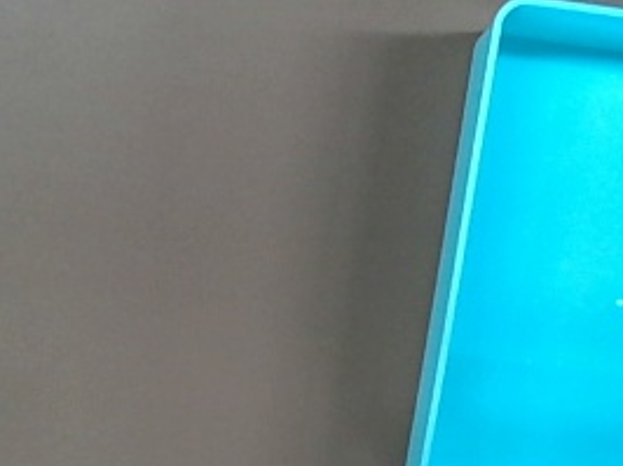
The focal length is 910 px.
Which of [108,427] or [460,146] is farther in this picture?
[108,427]

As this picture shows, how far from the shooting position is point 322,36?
52.4cm

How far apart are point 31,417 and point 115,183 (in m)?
0.16

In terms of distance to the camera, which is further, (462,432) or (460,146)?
(462,432)

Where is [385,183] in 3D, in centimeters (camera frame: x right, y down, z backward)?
(4.3, -2.9, -53.8)

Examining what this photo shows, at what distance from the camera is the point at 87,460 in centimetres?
56.7

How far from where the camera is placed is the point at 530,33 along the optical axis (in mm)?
502

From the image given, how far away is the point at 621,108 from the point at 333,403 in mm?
245

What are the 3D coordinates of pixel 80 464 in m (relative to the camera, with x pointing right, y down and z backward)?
(-0.146, 0.147, -0.568)

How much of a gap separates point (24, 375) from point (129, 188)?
136 millimetres

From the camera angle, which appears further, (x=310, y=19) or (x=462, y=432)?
(x=462, y=432)

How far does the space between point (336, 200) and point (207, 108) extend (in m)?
0.09

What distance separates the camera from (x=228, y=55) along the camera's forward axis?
525 millimetres

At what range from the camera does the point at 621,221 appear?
53.8 cm

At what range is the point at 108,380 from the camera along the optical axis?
0.56m

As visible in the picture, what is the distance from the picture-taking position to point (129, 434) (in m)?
0.56

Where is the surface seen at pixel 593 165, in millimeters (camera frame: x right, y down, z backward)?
(164, -39, -532)

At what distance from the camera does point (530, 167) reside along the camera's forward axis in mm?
532

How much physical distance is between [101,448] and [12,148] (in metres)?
0.19

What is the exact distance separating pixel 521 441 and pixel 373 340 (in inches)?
4.44

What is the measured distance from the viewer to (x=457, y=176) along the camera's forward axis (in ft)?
1.63
